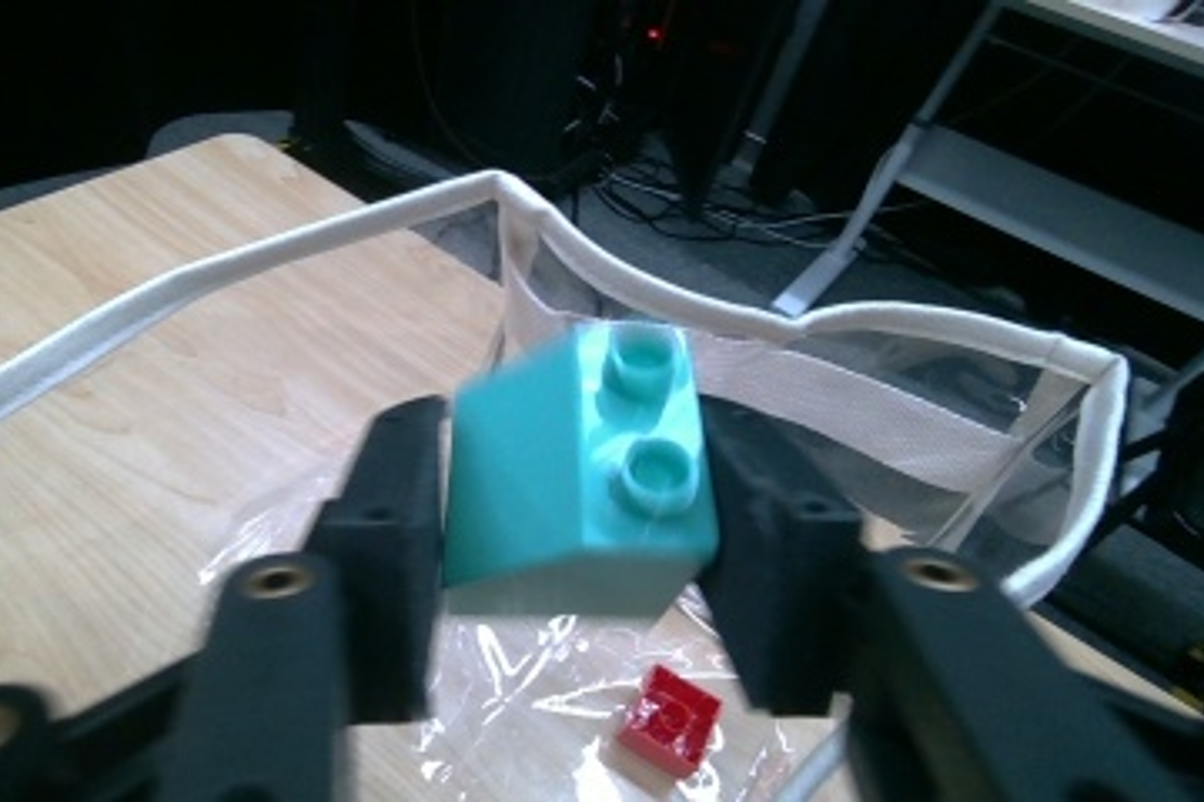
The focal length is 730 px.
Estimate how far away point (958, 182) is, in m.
1.628
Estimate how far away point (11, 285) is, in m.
0.420
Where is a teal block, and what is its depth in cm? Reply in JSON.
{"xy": [576, 479], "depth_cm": 7.8}
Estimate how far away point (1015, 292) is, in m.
1.859
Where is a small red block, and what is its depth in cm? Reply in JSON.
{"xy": [670, 723], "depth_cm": 29.4}
